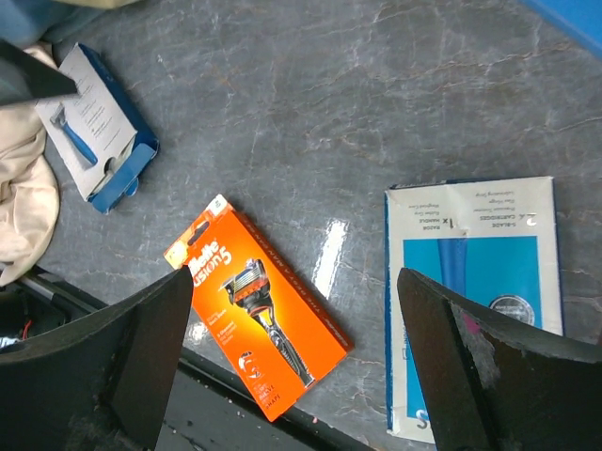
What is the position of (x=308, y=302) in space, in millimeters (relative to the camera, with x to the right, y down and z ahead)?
(8, 67, 325)

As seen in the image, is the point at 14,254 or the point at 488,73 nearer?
the point at 488,73

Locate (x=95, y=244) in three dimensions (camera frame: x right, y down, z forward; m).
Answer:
(-0.269, 0.024, 0.481)

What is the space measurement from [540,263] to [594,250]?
5.0 centimetres

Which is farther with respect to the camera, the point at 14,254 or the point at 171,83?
the point at 14,254

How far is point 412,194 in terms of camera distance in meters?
0.286

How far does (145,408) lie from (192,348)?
31.5 centimetres

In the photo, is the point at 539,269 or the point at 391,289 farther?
the point at 391,289

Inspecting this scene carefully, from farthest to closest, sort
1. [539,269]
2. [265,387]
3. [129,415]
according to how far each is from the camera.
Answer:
1. [265,387]
2. [539,269]
3. [129,415]

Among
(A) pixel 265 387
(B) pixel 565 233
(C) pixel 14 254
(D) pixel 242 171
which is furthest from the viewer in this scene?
(C) pixel 14 254

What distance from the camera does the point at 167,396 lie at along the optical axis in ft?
0.401

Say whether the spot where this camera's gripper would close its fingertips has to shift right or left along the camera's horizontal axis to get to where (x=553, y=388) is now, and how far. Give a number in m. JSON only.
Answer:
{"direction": "right", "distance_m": 0.043}

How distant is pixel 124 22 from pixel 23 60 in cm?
27.3

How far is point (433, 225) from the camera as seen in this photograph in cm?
27.7

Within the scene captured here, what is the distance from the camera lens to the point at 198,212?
0.412 m

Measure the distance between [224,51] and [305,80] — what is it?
11.6 centimetres

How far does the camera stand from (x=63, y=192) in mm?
520

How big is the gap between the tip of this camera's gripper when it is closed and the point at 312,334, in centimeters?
18.3

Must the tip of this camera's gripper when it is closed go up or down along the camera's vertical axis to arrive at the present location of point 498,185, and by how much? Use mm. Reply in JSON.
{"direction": "up", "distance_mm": 50}

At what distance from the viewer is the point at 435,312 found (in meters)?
0.110

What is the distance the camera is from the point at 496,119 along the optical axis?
29.3 centimetres

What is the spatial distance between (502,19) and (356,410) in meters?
0.350

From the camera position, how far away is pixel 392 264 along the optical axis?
0.939 ft

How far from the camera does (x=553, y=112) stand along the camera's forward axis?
27.6 centimetres

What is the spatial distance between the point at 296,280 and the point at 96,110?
33.4 cm

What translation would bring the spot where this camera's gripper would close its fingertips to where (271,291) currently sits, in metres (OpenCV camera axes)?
(-0.024, 0.039, 0.189)

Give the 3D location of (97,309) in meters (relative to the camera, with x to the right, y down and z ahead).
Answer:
(-0.262, 0.108, 0.474)
